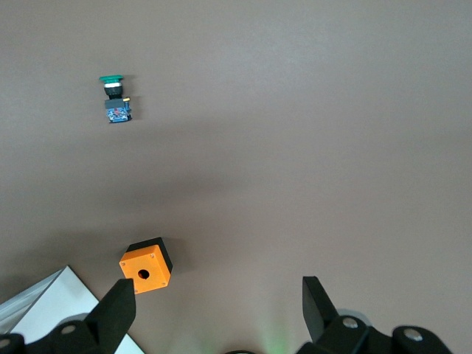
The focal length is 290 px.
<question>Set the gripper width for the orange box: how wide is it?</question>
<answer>I'd estimate 3.7 in.</answer>
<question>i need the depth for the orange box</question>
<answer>Around 21.4 in.</answer>
